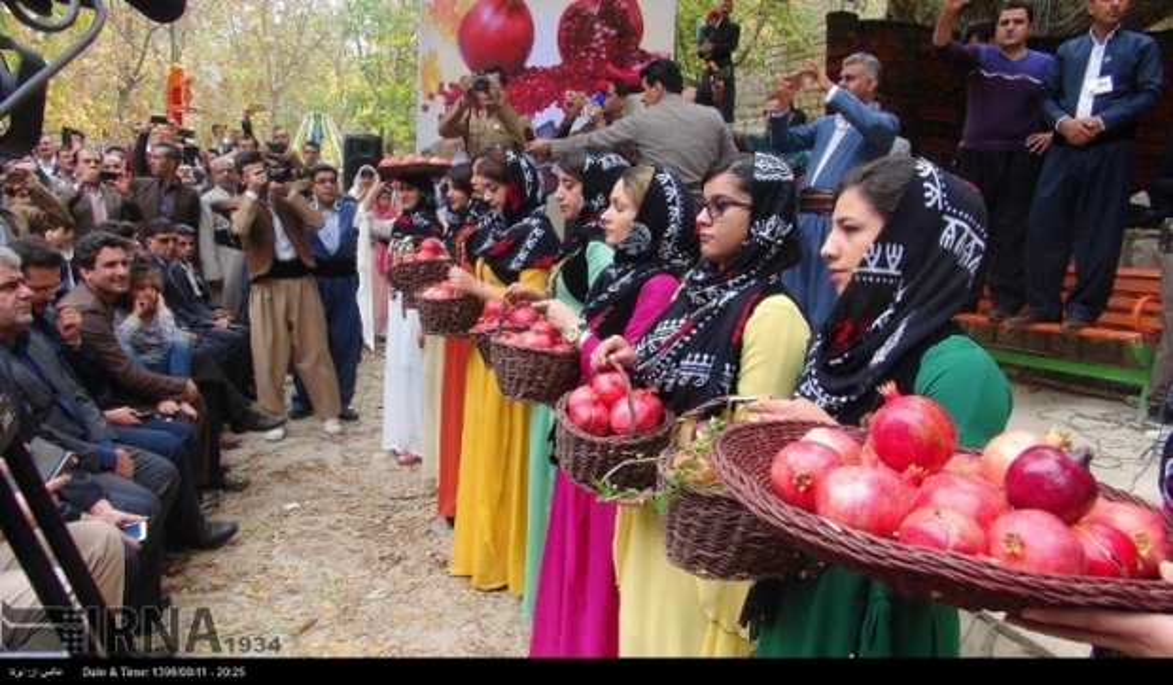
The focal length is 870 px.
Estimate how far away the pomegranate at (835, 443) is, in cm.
168.5
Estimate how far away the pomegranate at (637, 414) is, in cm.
247.9
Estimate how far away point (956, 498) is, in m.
1.43
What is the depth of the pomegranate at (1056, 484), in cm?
139.2
